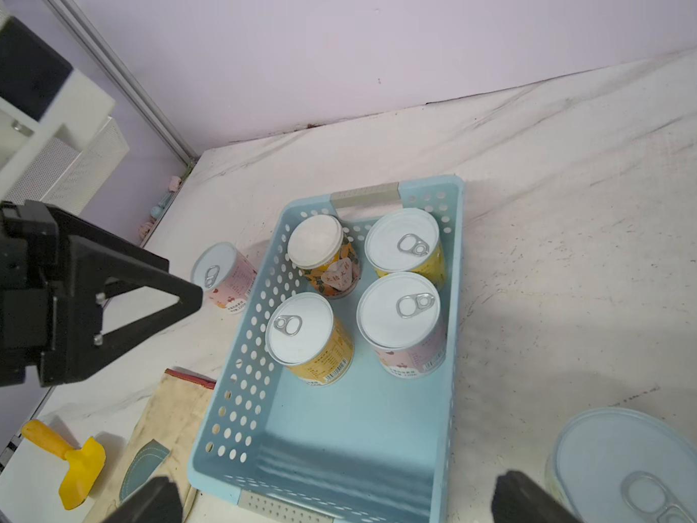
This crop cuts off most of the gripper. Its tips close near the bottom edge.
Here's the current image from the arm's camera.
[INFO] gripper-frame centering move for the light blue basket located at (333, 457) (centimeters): left 0.1, then down 18.6
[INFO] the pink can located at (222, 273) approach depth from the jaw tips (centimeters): 34.6
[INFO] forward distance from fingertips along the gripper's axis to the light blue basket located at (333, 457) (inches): 6.5
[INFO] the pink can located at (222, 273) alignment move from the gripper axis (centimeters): left 14.7, then down 8.5
